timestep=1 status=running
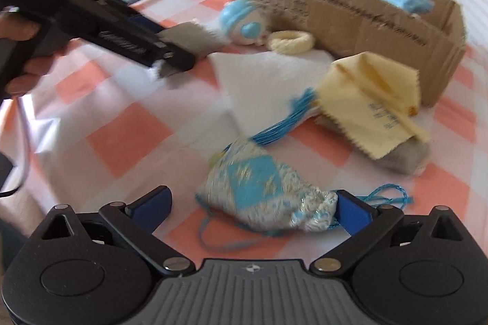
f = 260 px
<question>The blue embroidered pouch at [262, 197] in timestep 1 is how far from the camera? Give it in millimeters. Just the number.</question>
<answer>133</answer>
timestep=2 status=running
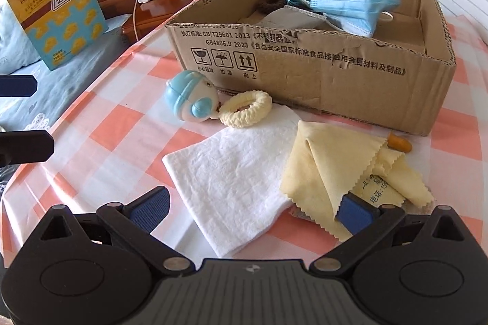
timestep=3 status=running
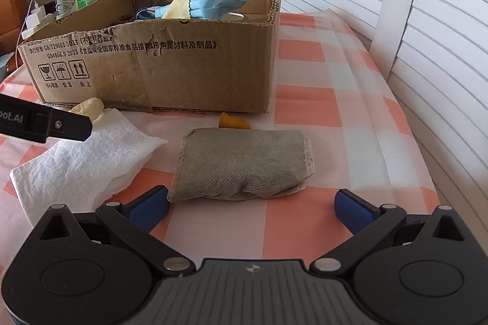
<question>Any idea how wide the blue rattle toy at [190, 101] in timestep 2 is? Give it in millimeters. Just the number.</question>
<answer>48</answer>
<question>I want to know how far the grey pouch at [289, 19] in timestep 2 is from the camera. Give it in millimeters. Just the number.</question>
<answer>270</answer>
